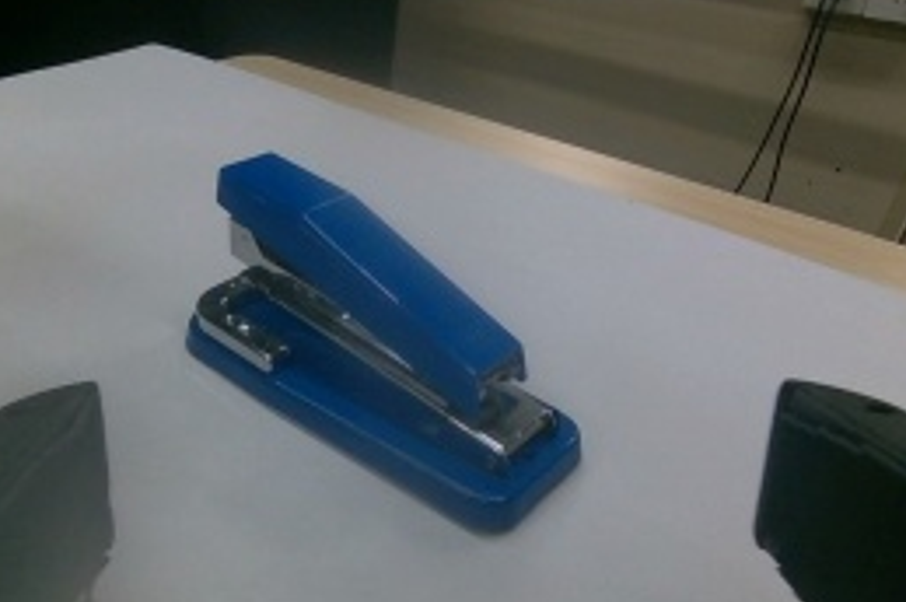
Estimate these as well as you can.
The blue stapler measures 5.9 cm across.
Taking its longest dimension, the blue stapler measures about 13.0 cm.
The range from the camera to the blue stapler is 23.0 cm.
